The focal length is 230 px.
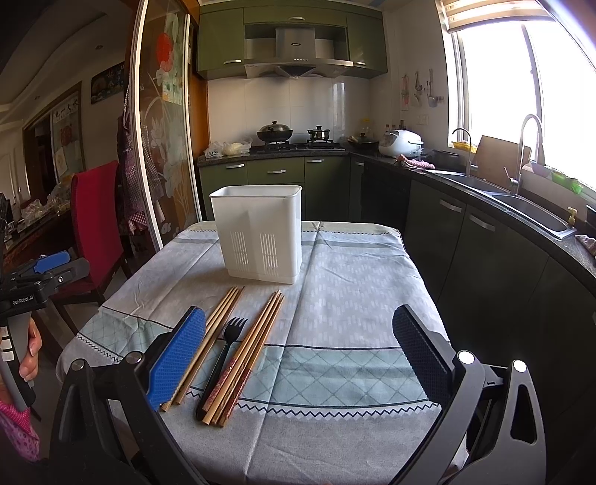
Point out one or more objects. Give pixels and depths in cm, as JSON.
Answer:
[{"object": "tablecloth", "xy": [354, 299], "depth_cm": 35.6}, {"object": "white utensil holder", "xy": [261, 231], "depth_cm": 35.3}, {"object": "black fork", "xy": [224, 358], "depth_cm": 25.7}]

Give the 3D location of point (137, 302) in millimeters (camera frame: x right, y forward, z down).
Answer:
(-298, 349, 105)

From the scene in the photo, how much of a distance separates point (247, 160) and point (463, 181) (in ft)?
5.074

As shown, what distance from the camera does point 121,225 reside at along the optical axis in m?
1.631

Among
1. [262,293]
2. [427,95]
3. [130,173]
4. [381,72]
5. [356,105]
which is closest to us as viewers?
[262,293]

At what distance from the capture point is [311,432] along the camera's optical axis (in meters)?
0.174

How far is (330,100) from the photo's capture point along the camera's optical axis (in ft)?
6.638

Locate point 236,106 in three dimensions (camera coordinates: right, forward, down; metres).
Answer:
(-0.592, 1.935, -1.400)

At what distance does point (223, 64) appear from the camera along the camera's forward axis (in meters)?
1.421

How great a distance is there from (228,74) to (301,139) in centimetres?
102.6

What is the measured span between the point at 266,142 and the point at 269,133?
130 millimetres

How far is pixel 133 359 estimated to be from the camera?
6.2 cm

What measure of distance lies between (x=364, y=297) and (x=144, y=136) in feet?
3.778

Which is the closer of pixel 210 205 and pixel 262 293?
pixel 262 293

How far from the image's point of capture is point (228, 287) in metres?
0.392

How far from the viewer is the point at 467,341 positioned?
68.3 cm

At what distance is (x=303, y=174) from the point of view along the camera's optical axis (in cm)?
184.1
